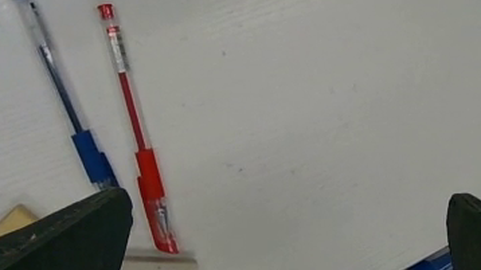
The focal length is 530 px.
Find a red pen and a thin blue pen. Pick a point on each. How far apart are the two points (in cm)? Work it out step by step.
Red pen: at (151, 186), depth ≈ 30.2 cm
Thin blue pen: at (100, 172), depth ≈ 28.9 cm
Gap across the image ≈ 2.6 cm
Depth gap = 30.2 - 28.9 = 1.3 cm
Distance = sqrt(gap across the image^2 + depth gap^2) = sqrt(2.6^2 + 1.3^2) = 2.9 cm
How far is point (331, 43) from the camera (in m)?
0.344
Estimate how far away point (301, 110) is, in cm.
34.1
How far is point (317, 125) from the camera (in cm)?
34.7
